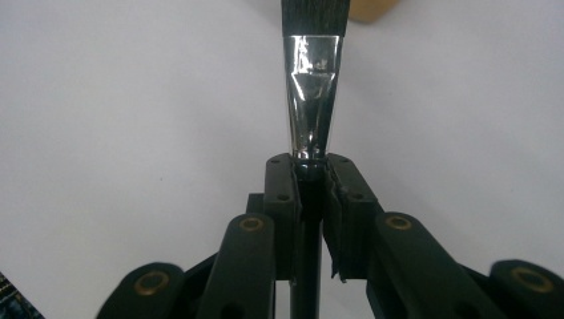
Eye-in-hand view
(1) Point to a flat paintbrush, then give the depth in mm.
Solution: (313, 85), 77 millimeters
